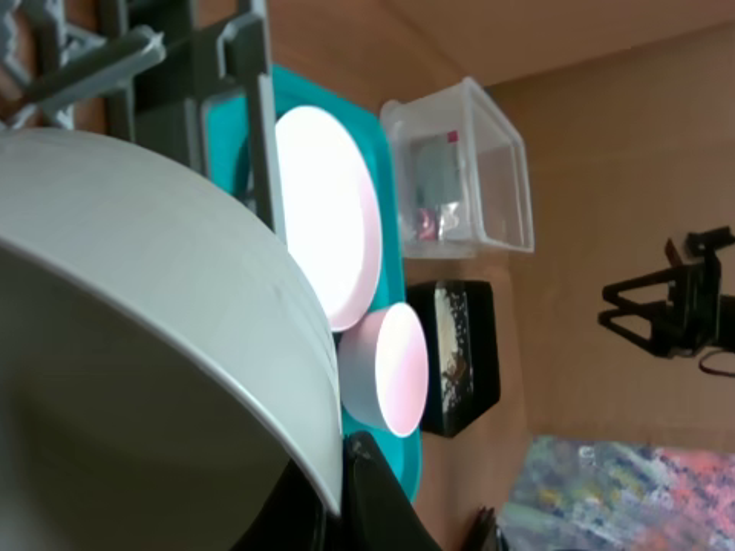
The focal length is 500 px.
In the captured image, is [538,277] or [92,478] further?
[538,277]

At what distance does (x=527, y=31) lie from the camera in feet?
2.72

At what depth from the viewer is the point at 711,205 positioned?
974 millimetres

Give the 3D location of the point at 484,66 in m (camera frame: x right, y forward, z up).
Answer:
(0.219, 0.948, 0.393)

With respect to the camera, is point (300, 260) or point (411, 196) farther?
point (411, 196)

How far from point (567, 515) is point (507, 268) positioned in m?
0.59

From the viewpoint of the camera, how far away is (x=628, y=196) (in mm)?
1032

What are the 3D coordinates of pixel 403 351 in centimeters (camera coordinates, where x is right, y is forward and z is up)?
(3.3, 46.6, -7.0)

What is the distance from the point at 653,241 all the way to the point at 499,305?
1.078 ft

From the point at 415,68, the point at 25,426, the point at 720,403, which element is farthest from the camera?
the point at 720,403

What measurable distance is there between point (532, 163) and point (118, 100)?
0.99m

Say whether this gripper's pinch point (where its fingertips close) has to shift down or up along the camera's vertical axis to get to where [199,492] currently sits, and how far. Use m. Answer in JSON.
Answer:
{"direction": "down", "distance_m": 0.024}

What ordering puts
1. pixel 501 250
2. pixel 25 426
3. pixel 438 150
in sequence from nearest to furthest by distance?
pixel 25 426
pixel 438 150
pixel 501 250

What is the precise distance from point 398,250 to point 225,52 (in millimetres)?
350

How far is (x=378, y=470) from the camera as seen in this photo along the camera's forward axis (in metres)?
0.07

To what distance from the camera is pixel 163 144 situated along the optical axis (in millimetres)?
248

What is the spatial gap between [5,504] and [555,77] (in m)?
1.17

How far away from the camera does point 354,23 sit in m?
0.55

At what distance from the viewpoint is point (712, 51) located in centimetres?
93.8

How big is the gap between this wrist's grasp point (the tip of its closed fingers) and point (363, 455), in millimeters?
17

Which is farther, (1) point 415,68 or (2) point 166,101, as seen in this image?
(1) point 415,68

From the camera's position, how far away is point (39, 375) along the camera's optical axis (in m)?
0.12

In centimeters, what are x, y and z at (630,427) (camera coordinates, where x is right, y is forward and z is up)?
(55.8, 108.6, -32.5)

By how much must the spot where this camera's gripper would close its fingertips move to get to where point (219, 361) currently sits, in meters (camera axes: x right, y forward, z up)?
(-0.011, -0.035, 0.023)

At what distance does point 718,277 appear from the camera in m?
0.52

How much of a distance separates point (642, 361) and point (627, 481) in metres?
0.27

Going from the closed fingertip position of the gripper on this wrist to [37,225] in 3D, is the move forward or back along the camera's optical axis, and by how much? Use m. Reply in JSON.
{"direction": "back", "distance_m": 0.039}
